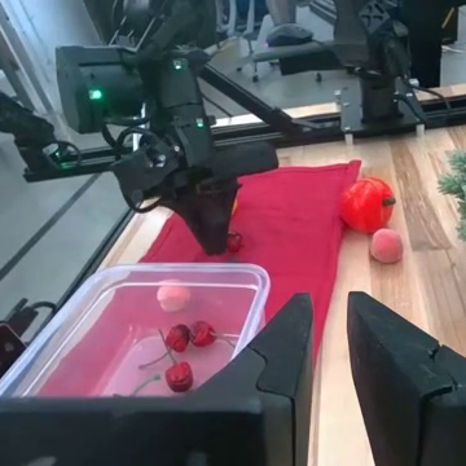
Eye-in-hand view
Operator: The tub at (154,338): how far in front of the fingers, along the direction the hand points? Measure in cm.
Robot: Something like 23.3 cm.
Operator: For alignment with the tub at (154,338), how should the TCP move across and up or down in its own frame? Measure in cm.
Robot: Aligning the claw with the tub at (154,338) in gripper coordinates takes 13.6 cm to the left and 17.0 cm down.
